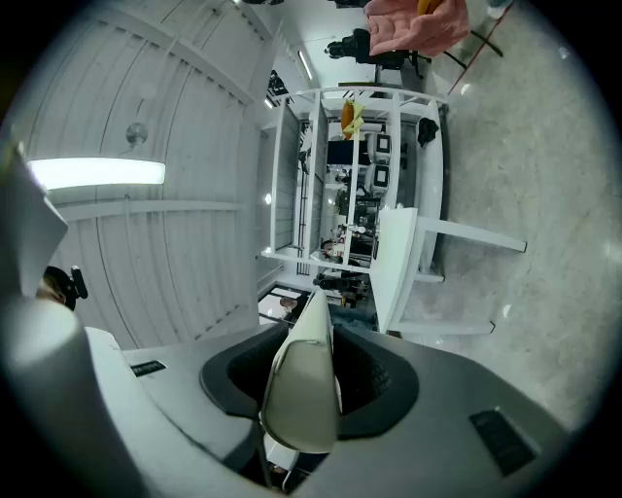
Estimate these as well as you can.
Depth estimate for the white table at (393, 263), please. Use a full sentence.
The image puts the white table at (393, 263) at a depth of 0.7 m.
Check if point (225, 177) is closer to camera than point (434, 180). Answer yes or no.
no
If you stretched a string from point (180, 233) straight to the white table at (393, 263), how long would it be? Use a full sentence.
A string stretched from point (180, 233) to the white table at (393, 263) would measure 2.1 m.
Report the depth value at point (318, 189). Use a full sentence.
The camera sees point (318, 189) at a depth of 1.7 m.
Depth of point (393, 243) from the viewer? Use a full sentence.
Point (393, 243) appears at a camera distance of 0.7 m.
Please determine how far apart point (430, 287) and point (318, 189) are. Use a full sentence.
A string stretched from point (430, 287) to point (318, 189) would measure 1.7 m.
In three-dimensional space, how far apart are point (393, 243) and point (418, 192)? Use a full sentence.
Measured point to point, point (393, 243) and point (418, 192) are 1.3 m apart.
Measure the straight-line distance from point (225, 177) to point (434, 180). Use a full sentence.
As the crow flies, point (225, 177) to point (434, 180) is 2.6 m.
